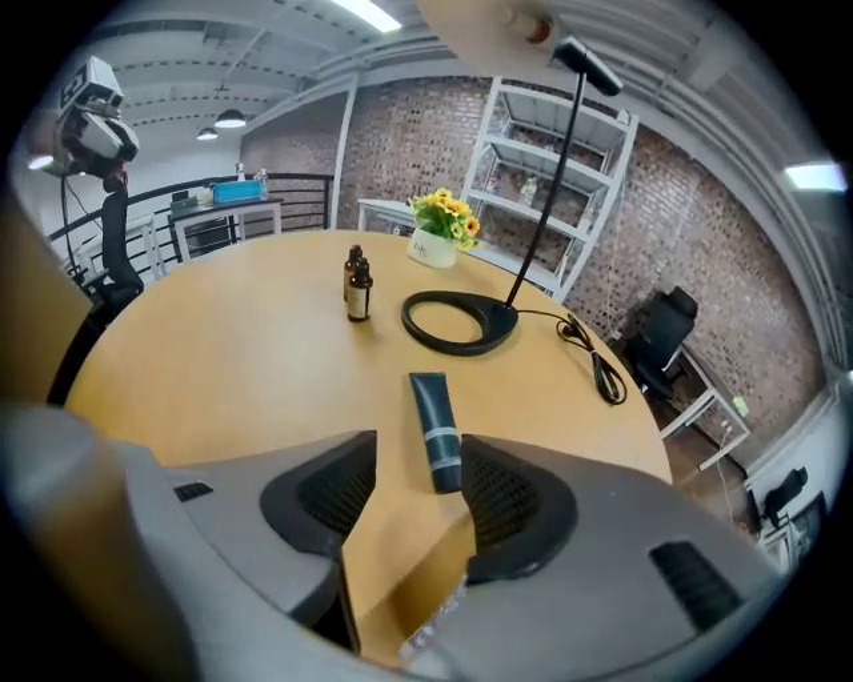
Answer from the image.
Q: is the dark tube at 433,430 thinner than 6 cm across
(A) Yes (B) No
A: (A) Yes
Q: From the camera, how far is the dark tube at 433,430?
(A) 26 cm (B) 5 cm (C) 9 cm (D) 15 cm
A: (D) 15 cm
